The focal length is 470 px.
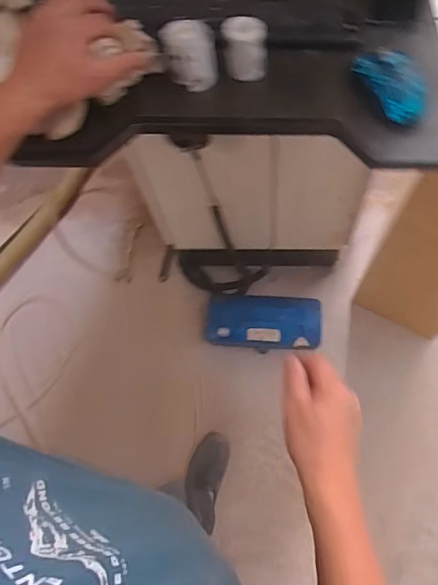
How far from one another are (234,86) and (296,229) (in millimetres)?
791

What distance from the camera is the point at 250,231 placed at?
4.436ft

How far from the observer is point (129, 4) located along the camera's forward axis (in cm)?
58.8

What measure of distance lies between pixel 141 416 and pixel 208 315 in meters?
0.35

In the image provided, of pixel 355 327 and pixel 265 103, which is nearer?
pixel 265 103

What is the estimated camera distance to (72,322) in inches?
64.31

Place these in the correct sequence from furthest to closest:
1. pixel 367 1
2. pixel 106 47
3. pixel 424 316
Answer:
pixel 424 316
pixel 367 1
pixel 106 47

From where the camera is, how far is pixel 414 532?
135.1 cm

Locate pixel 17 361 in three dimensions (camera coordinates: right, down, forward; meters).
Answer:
(-0.602, 0.194, 1.573)

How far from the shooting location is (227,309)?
155.8 cm

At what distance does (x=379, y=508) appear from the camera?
140.4 centimetres

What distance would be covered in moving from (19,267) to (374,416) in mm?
1276

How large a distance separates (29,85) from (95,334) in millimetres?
1225

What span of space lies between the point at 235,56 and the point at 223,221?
79.4 cm

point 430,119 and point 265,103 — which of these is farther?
point 265,103

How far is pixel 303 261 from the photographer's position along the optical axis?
1609 mm

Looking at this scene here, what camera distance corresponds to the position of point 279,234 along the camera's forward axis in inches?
53.20

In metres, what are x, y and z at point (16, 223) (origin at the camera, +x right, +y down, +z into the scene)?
(-0.711, -0.262, 1.755)

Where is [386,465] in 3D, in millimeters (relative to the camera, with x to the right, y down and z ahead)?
(509, 509, 1444)

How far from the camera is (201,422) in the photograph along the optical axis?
1.51 m

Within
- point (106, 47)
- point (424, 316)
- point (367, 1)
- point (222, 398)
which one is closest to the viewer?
point (106, 47)

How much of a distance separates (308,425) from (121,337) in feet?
3.98

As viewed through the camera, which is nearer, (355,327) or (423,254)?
(423,254)
